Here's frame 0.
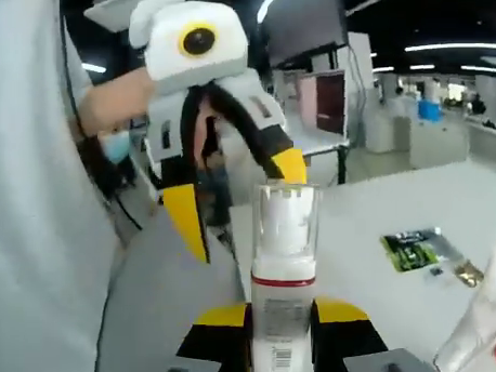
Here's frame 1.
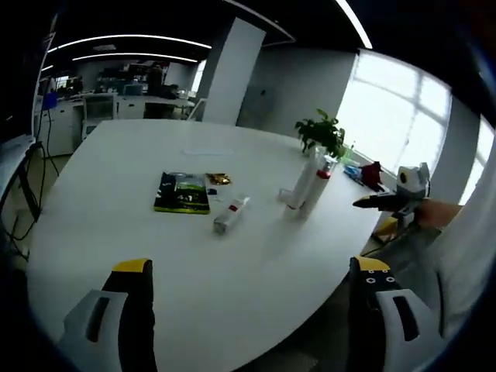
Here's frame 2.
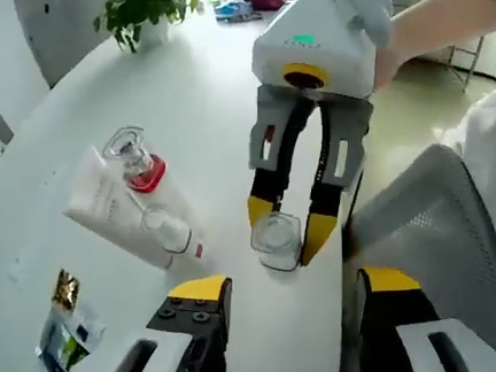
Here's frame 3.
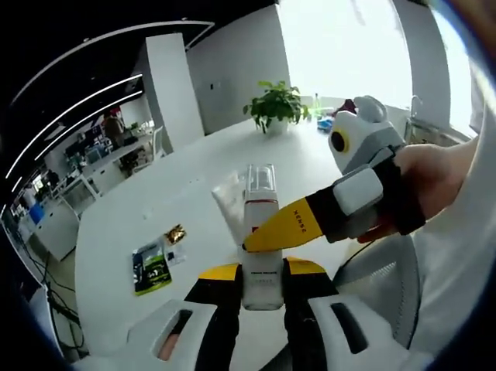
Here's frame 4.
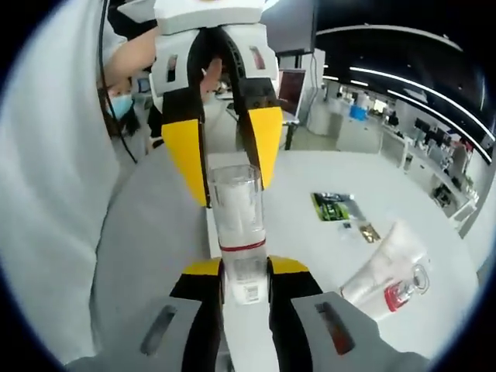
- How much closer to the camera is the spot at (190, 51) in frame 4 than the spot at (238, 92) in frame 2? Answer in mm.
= 406
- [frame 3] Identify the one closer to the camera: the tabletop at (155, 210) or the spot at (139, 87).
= tabletop at (155, 210)
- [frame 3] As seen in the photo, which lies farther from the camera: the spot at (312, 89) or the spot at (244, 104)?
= spot at (244, 104)
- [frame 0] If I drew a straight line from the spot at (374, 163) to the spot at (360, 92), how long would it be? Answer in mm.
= 1627
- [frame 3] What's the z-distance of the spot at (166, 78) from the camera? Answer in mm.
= 2085
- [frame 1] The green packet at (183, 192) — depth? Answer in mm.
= 349
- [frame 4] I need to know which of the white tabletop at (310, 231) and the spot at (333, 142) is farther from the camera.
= spot at (333, 142)
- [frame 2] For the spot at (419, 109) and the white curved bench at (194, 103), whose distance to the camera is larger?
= spot at (419, 109)
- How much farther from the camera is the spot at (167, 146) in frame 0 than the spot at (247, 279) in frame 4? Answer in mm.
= 43
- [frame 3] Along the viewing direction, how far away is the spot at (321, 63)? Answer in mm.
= 1630
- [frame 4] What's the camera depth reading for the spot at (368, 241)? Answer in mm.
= 311
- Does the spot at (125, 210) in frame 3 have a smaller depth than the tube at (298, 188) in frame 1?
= No
